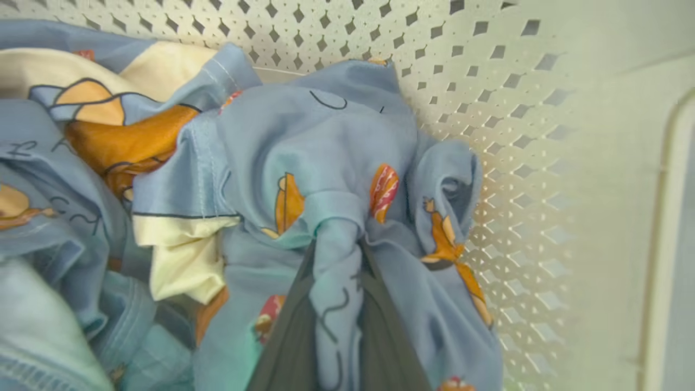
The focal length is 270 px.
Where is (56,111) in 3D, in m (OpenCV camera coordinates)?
(-0.122, -0.033, 0.104)

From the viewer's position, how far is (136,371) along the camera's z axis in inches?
3.74

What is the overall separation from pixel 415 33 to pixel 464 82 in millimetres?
31

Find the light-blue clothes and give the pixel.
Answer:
(304, 142)

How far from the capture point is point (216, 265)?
11.1 centimetres

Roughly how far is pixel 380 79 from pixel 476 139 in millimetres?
57

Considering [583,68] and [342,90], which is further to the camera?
[342,90]

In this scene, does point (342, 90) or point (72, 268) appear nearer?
point (72, 268)

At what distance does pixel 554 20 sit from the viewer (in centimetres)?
7.9

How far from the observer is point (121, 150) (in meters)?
0.115

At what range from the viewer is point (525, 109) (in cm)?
9.8

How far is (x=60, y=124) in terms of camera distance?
105mm

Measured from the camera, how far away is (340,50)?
5.37 inches

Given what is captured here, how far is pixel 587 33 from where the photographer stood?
0.074m

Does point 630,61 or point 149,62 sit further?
point 149,62

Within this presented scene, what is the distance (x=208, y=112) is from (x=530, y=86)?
0.413ft

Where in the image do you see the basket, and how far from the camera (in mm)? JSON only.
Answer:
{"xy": [488, 81], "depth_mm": 108}

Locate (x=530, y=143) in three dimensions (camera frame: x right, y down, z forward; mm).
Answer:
(69, -18, 100)

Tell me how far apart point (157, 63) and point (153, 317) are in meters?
0.112
